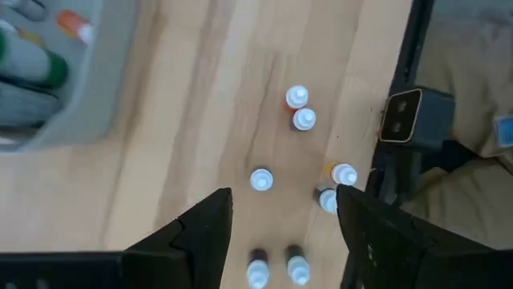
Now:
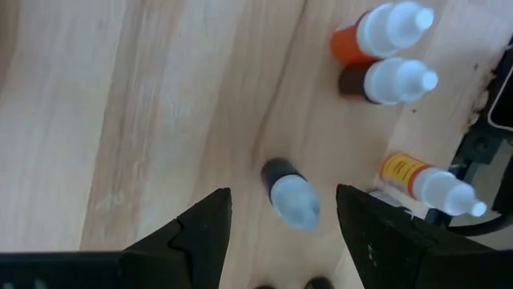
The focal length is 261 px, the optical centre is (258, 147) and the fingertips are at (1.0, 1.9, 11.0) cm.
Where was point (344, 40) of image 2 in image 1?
[284, 101]
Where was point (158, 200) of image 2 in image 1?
[196, 191]
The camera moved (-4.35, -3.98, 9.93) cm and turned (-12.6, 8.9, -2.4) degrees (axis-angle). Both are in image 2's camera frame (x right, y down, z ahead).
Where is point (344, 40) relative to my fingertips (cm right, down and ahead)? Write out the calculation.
Match in image 1: (284, 101)
Lens distortion: small
Without the rotation = (284, 101) rotated by (12.6, -8.9, 2.4) degrees = (247, 39)
Disparity in x = 247 − 344 = -97 px
Pixels from centre = 247 − 258 = -11 px
Depth = (focal length × move right − pixels from centre × move ahead) ÷ disparity = (261 × (-4.35) − (-11) × 9.93) ÷ (-97) = (-1135.35 − (-109.23)) ÷ (-97) = -1026.12 ÷ (-97) = 10.6 cm
Right of the camera = (x − centre x) × depth ÷ focal length = (344 − 258) × 10.6 ÷ 261 = 3.5 cm
Down from the camera = (y − centre y) × depth ÷ focal length = (40 − 147) × 10.6 ÷ 261 = -4.3 cm
Offset = (right, down, depth) − fingertips = (3.5, -4.3, 10.6) − (1.0, 1.9, 11.0) = (2.5, -6.2, -0.4) cm
Between the fingers? no
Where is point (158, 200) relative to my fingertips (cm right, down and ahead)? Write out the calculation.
Match in image 1: (196, 191)
Lens distortion: small
Without the rotation = (196, 191) rotated by (12.6, -8.9, 2.4) degrees = (151, 130)
Disparity in y = 130 − 200 = -70 px
Pixels from centre = 130 − 147 = -17 px
Depth = (focal length × move down − pixels from centre × move ahead) ÷ disparity = (261 × (-3.98) − (-17) × 9.93) ÷ (-70) = (-1038.78 − (-168.81)) ÷ (-70) = -869.97 ÷ (-70) = 12.4 cm
Right of the camera = (x − centre x) × depth ÷ focal length = (158 − 258) × 12.4 ÷ 261 = -4.8 cm
Down from the camera = (y − centre y) × depth ÷ focal length = (200 − 147) × 12.4 ÷ 261 = 2.5 cm
Offset = (right, down, depth) − fingertips = (-4.8, 2.5, 12.4) − (1.0, 1.9, 11.0) = (-5.8, 0.6, 1.4) cm
Between the fingers? no
